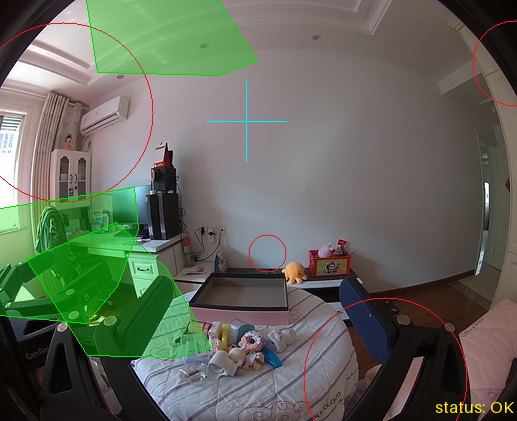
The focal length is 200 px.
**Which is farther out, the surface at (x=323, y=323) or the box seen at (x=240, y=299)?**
It would be the box seen at (x=240, y=299).

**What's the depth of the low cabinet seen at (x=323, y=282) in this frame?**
Somewhere near 1.40 m.

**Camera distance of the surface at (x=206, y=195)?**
It's about 1.74 m away.

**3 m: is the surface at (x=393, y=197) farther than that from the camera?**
no

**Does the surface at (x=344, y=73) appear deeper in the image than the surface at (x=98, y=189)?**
no

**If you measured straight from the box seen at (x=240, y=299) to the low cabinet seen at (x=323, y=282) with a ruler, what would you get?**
approx 0.97 m

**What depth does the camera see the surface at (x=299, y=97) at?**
The surface at (x=299, y=97) sits about 1.56 m away.

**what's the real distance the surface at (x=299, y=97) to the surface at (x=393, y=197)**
Straight line: 1.30 m.

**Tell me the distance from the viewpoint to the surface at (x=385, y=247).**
Its depth is about 1.63 m.

